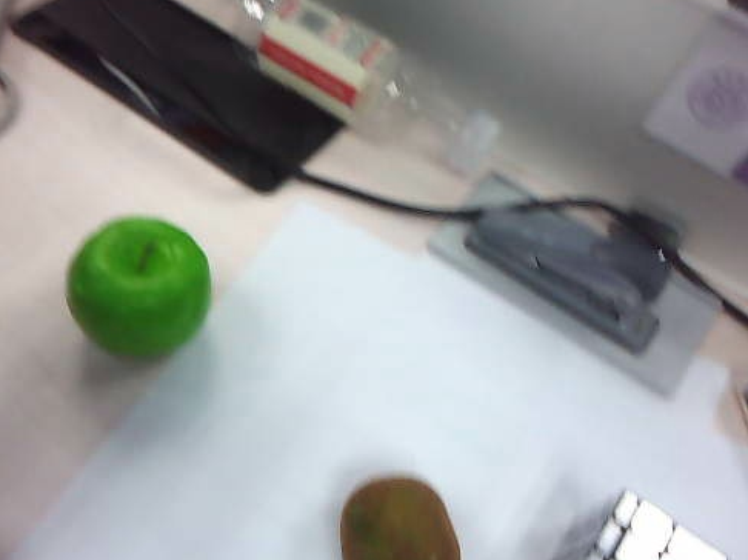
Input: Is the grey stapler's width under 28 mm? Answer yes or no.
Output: No.
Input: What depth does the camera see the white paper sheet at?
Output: 437 mm.
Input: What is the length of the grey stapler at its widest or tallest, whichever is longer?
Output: 104 mm.
